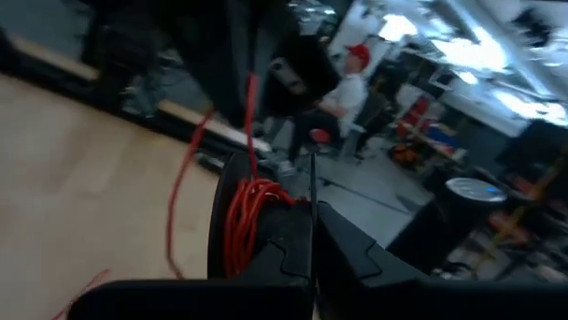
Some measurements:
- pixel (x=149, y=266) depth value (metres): 0.334
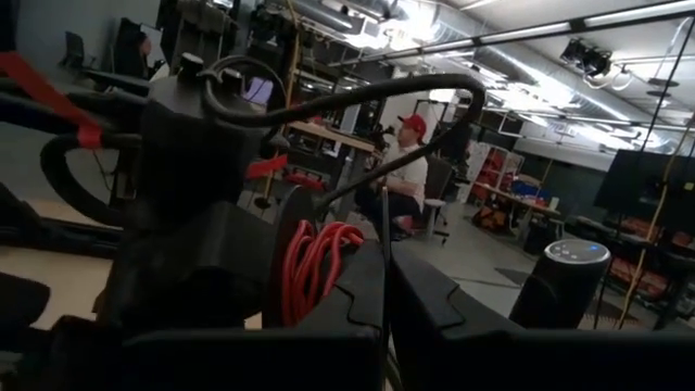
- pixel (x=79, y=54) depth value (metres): 4.474
